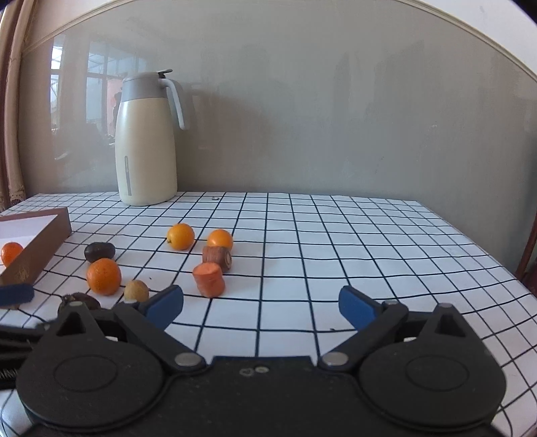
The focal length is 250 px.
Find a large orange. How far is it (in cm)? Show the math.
Location: (218, 237)
Opposite edges: (208, 236), (233, 241)
Span in the image = √((233 − 208)² + (241 − 236)²) = 25 px
Physical span ≈ 3.1 cm
Distance from the camera = focal length × physical span / span in the image = 250 × 3.1 / 25 = 31.0 cm
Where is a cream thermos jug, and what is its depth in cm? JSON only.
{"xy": [146, 167], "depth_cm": 43.5}
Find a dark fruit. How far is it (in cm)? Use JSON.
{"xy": [96, 251], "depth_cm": 25.4}
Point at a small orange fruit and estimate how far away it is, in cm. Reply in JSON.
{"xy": [103, 275], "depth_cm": 20.6}
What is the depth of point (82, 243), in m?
0.31
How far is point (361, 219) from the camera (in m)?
0.43
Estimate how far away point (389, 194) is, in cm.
56.5
